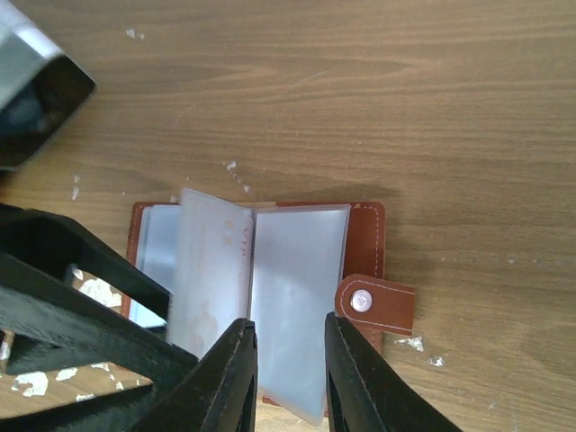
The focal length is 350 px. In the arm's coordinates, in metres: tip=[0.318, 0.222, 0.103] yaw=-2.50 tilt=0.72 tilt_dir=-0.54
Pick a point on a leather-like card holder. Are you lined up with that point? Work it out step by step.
Leather-like card holder: at (367, 236)
Where the gripper would land, going straight down: (347, 315)
Gap right in the image: about 0.013 m
Gap up in the image: about 0.038 m
Image right, in the arm's axes = (cos(yaw), sin(yaw)) = (cos(-2.50), sin(-2.50)) = (-0.801, -0.598)
Image up, in the arm's axes = (-sin(yaw), cos(yaw)) = (0.598, -0.801)
Move = gap right * image right + gap up * image up = 0.013 * (-0.801, -0.598) + 0.038 * (0.598, -0.801) = (0.012, -0.038) m
New position = tip + move = (0.318, 0.222) + (0.012, -0.038) = (0.330, 0.184) m
Length of the move = sqrt(0.012^2 + (-0.038)^2) = 0.040 m
Lined up (within 0.02 m)? 0.040 >= 0.02, so no
